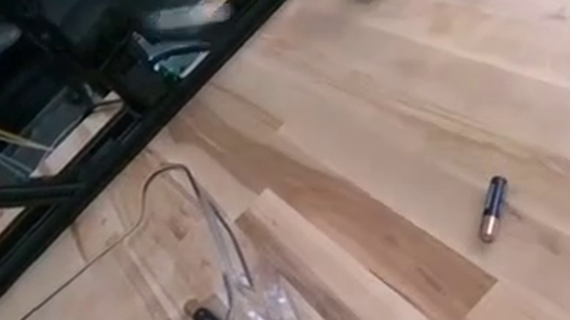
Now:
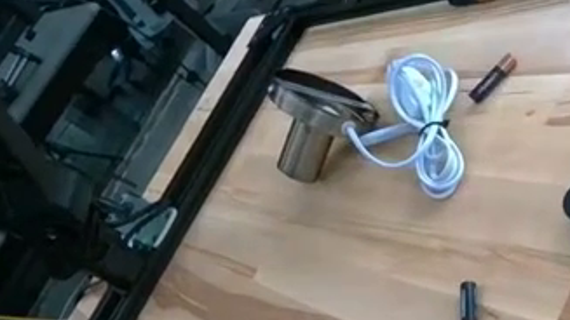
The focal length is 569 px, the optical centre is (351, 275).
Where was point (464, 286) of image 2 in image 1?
[495, 180]
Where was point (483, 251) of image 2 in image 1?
[524, 153]
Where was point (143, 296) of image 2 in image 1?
[158, 124]
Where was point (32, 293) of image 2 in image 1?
[27, 113]
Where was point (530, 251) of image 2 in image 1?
out of view
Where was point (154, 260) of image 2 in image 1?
[177, 90]
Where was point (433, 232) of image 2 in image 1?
[477, 124]
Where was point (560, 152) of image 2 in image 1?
out of view
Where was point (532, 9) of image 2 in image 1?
out of view
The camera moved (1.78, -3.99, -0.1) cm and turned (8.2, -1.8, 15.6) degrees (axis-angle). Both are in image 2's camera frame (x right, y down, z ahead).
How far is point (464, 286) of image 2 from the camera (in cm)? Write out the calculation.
Match in image 1: (495, 180)
Lens distortion: small
Corrected for the turn = (495, 180) rotated by (-8.2, 1.8, -15.6) degrees = (491, 224)
Shift in y = 224 - 286 = -62 px
Pixels from centre = 224 - 275 = -51 px
Depth = (focal length * move down - pixels from centre * move ahead) / shift = (569 * (-3.99) - (-51) * (-0.1)) / (-62) = (-2270.31 - 5.1) / (-62) = -2275.41 / (-62) = 36.7 cm
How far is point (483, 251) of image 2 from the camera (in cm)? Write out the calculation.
Match in image 1: (524, 153)
Lens distortion: small
Corrected for the turn = (524, 153) rotated by (-8.2, 1.8, -15.6) degrees = (511, 191)
Shift in y = 191 - 251 = -60 px
Pixels from centre = 191 - 275 = -84 px
Depth = (focal length * move down - pixels from centre * move ahead) / shift = (569 * (-3.99) - (-84) * (-0.1)) / (-60) = (-2270.31 - 8.4) / (-60) = -2278.71 / (-60) = 38.0 cm
